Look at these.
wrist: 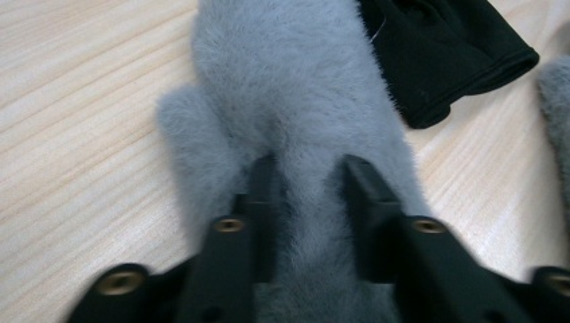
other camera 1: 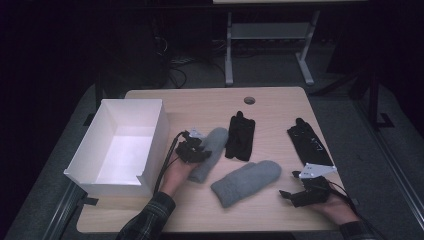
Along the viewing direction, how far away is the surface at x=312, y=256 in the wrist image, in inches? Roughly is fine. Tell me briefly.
The depth is 4 in.
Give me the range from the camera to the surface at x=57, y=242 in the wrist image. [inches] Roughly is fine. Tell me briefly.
Depth: 4 in.
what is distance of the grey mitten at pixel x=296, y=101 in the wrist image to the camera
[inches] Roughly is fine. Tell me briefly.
4 in from the camera.
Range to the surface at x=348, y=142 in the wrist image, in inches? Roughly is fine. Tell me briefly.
Somewhere near 4 in.
